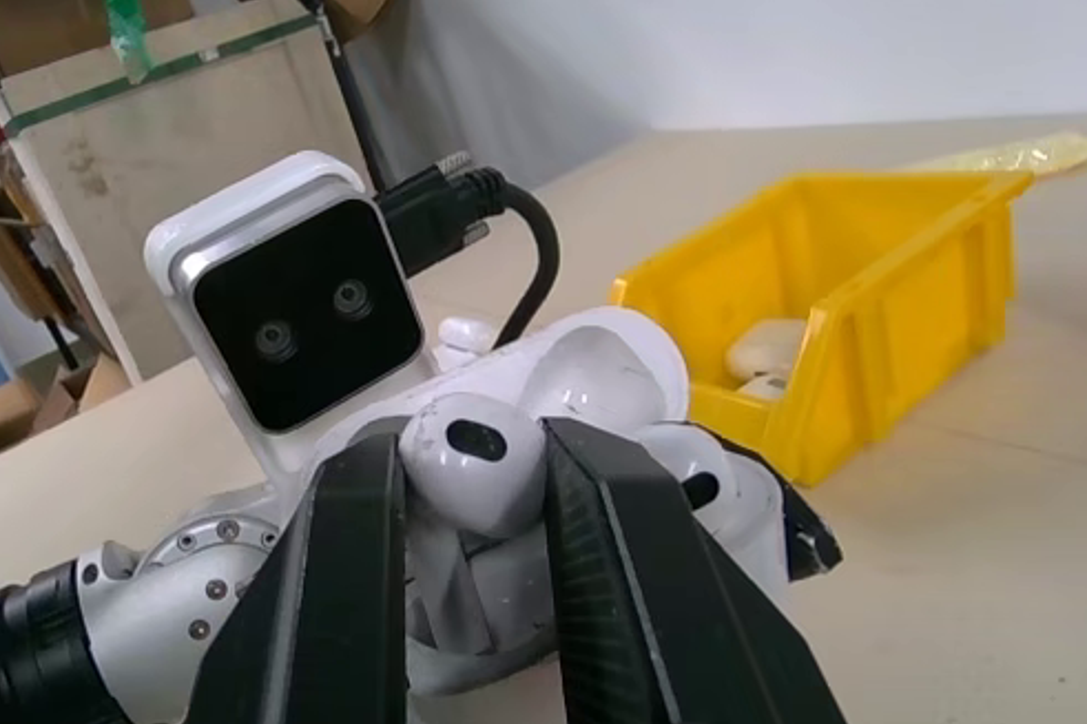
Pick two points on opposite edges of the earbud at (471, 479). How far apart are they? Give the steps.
True size ≈ 1.5 cm
Opposite edges: (471, 395), (471, 530)
Apparent size = 530 - 395 = 135 px
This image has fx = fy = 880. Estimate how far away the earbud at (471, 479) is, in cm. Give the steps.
Distance from the camera = focal length × true size / apparent size = 880 × 1.5 / 135 = 9.8 cm
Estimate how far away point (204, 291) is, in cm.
16.9
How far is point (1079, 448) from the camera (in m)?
0.320
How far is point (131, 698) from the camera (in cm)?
23.0
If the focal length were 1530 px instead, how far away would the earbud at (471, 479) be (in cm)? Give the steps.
Distance from the camera = focal length × true size / apparent size = 1530 × 1.5 / 135 = 17.0 cm
